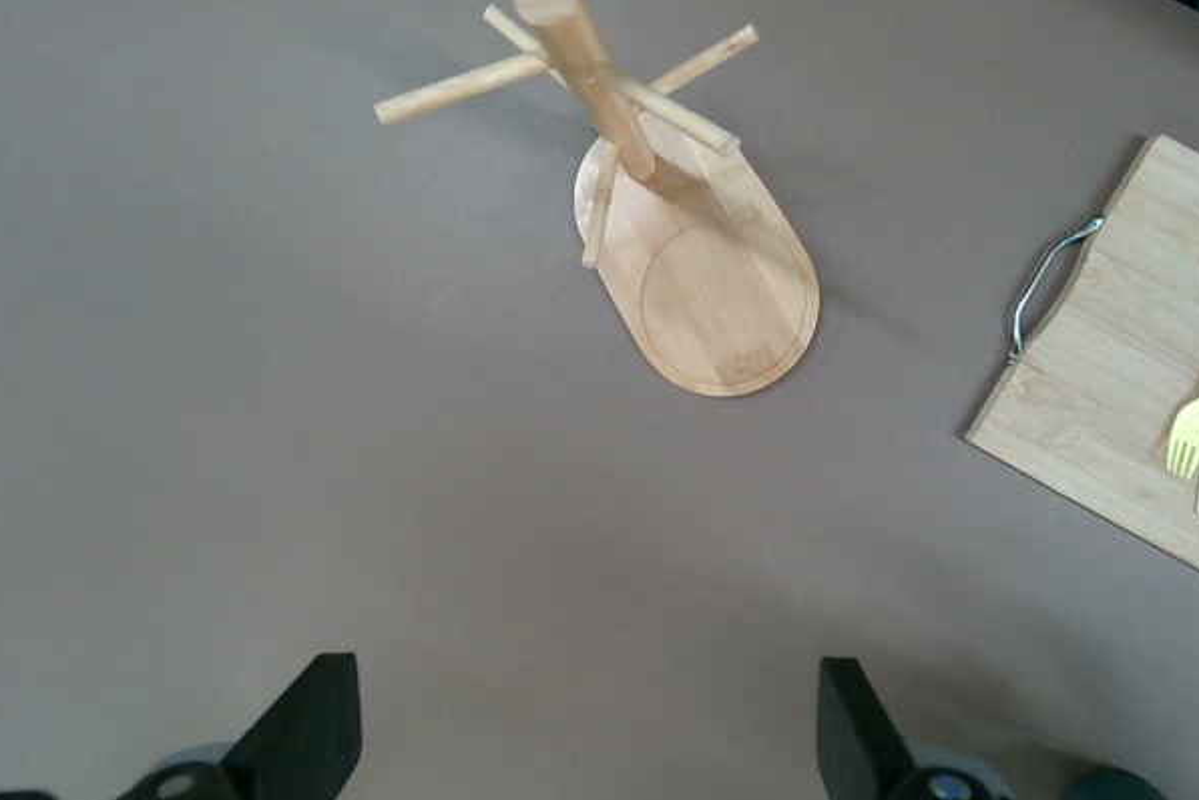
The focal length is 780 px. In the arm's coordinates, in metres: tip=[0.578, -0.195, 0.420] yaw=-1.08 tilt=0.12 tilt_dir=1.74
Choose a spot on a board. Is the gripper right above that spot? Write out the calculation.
Board: at (707, 276)
Where the gripper would land: (687, 460)
Gap right in the image: about 0.018 m
Gap up in the image: about 0.135 m
Image right, in the arm's axes = (cos(yaw), sin(yaw)) = (cos(-1.08), sin(-1.08)) = (0.471, -0.882)
Image up, in the arm's axes = (-sin(yaw), cos(yaw)) = (0.882, 0.471)
Move = gap right * image right + gap up * image up = 0.018 * (0.471, -0.882) + 0.135 * (0.882, 0.471) = (0.128, 0.048) m
Target = tip + move = (0.578, -0.195) + (0.128, 0.048) = (0.706, -0.147) m
Distance to move = sqrt(0.128^2 + 0.048^2) = 0.137 m
Lined up (within 0.02 m)? 0.137 >= 0.02, so no
